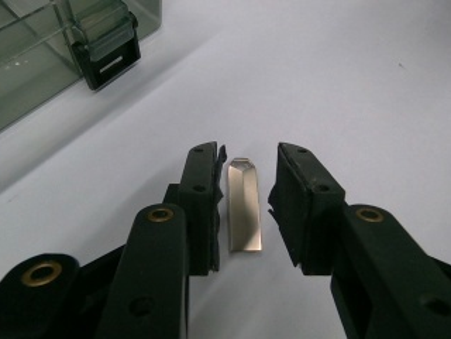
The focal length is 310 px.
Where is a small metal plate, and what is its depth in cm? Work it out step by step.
Pixel: (244, 204)
Opposite edges: (241, 158), (246, 250)
Size in the image = sqrt((246 - 241)**2 + (250 - 158)**2) = 92 px
Real size ~ 3.8 cm
Distance from the camera = focal length * real size / size in the image = 310 * 3.8 / 92 = 12.8 cm
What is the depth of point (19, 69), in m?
0.104
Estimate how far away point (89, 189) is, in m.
0.118
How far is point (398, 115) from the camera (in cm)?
16.2
